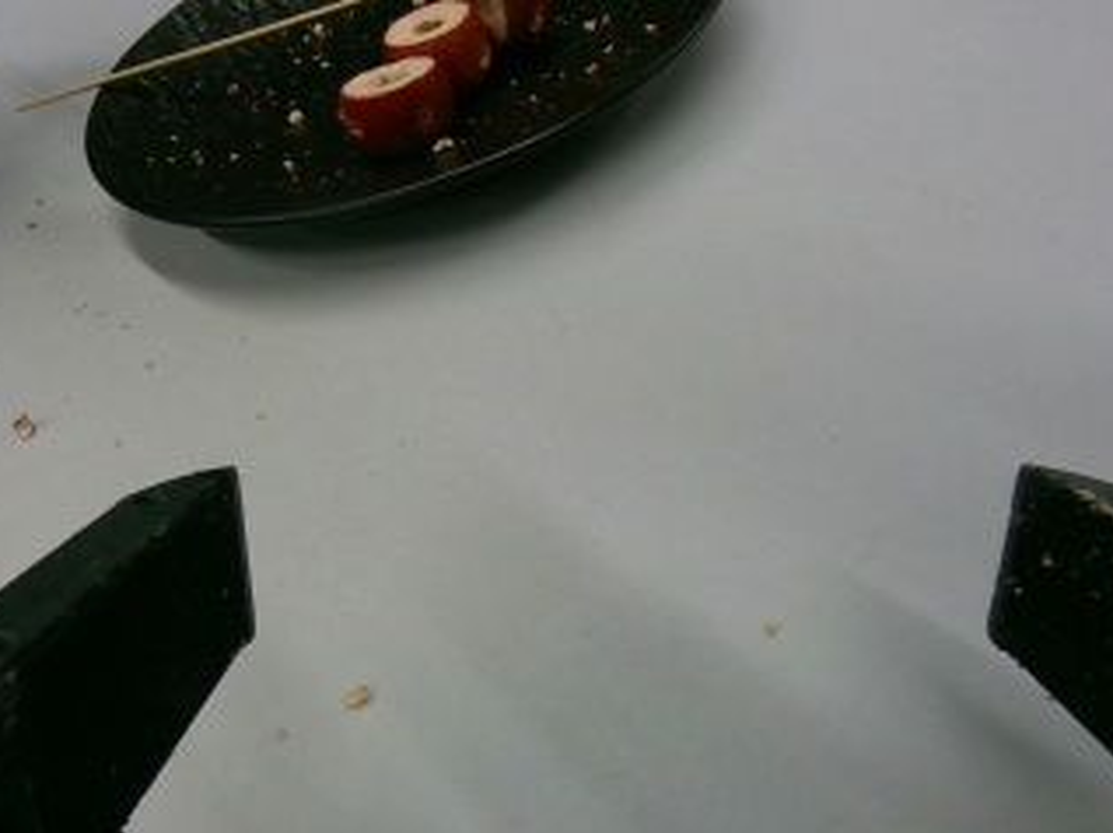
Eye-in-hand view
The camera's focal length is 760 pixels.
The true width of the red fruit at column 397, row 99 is 3.0 cm.
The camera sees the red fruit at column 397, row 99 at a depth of 19.5 cm.
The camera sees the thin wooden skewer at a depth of 25.5 cm.
